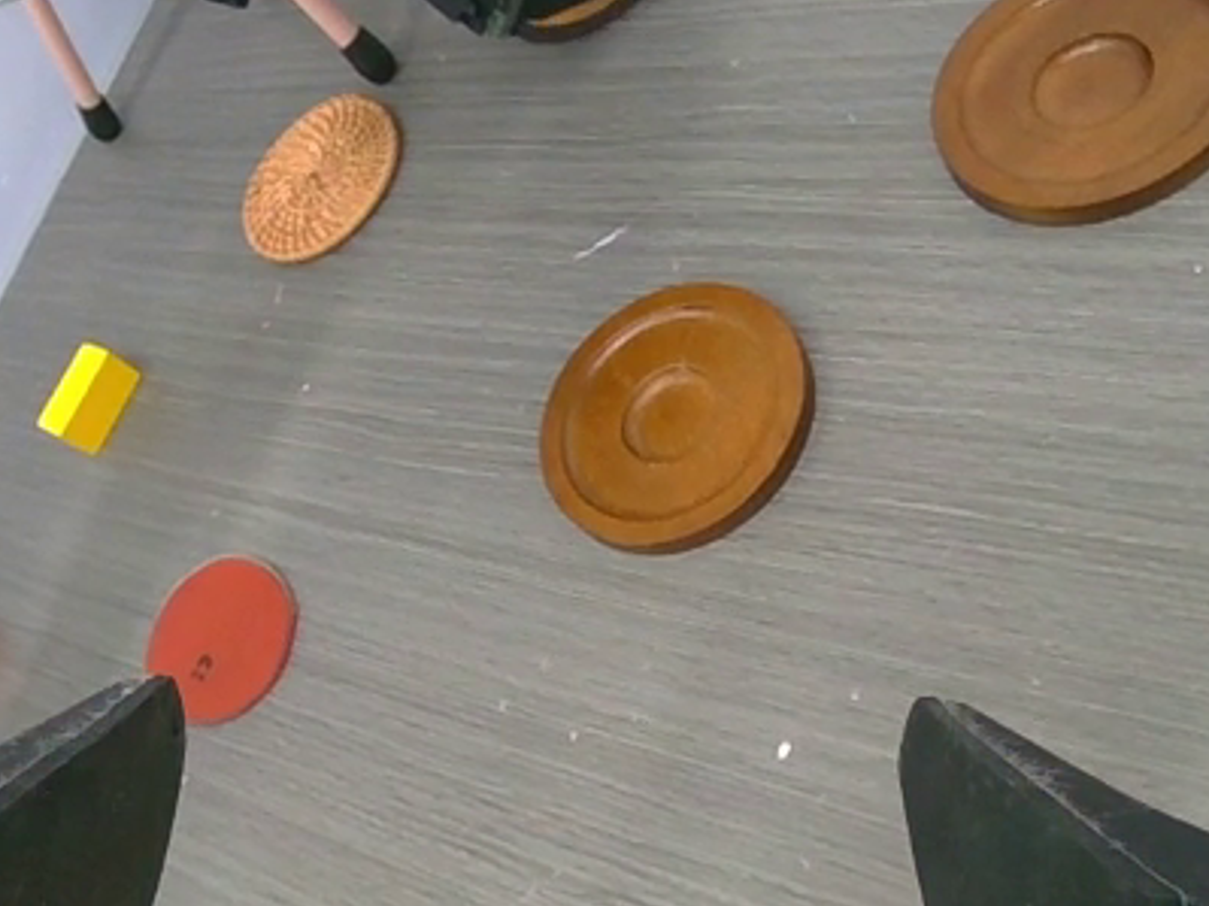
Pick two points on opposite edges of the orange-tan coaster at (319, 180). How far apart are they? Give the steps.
Real span ≈ 9.7 cm
Edges: (254, 248), (389, 113)
Span in the image = sqrt((389 - 254)^2 + (248 - 113)^2) = 191 px
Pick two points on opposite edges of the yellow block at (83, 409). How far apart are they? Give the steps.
Real span ≈ 5.1 cm
Edges: (65, 442), (114, 355)
Span in the image = sqrt((114 - 65)^2 + (442 - 355)^2) = 100 px
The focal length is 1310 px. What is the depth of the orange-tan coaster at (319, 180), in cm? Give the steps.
Depth = focal length * real span / span in the image = 1310 * 9.7 / 191 = 66.5 cm
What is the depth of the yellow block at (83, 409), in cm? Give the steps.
Depth = focal length * real span / span in the image = 1310 * 5.1 / 100 = 66.8 cm
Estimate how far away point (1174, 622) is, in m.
0.38
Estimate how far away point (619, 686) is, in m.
0.47
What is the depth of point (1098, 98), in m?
0.45
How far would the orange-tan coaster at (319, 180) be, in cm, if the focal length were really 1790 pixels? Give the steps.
Depth = focal length * real span / span in the image = 1790 * 9.7 / 191 = 90.9 cm
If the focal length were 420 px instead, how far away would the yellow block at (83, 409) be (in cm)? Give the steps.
Depth = focal length * real span / span in the image = 420 * 5.1 / 100 = 21.4 cm
